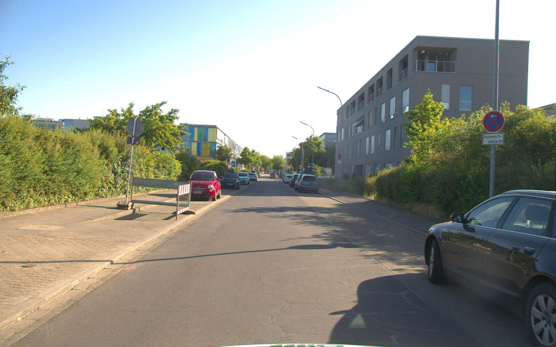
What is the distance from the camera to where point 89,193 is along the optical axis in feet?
55.0

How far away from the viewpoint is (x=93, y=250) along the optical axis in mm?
8351

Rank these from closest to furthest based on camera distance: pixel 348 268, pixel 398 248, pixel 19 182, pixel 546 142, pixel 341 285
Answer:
pixel 341 285 → pixel 348 268 → pixel 398 248 → pixel 19 182 → pixel 546 142

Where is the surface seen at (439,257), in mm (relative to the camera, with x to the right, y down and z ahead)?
(2292, 1211, 6846)

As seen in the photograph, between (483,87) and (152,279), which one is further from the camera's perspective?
(483,87)

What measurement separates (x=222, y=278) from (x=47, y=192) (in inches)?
374

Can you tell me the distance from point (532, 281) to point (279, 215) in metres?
12.8

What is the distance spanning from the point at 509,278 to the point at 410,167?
1754cm

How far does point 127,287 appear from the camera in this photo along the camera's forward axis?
6.22 metres

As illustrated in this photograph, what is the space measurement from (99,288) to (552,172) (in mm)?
9921

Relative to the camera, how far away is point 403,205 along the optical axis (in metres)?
22.7

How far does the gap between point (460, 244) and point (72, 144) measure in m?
13.0

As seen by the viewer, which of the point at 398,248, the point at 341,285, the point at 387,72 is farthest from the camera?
the point at 387,72

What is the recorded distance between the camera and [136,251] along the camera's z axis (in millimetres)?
8990

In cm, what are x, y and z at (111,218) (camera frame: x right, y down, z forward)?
(-486, 130, 1329)

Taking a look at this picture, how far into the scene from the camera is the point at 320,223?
1455cm

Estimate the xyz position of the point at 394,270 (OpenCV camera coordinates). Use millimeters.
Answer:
(1857, 1576, 7754)

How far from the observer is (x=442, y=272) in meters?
6.81

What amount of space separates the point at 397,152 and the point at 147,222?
43843 millimetres

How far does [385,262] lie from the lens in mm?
8392

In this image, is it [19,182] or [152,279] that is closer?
[152,279]

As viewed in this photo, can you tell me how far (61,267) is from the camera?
703cm

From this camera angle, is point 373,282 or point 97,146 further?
point 97,146
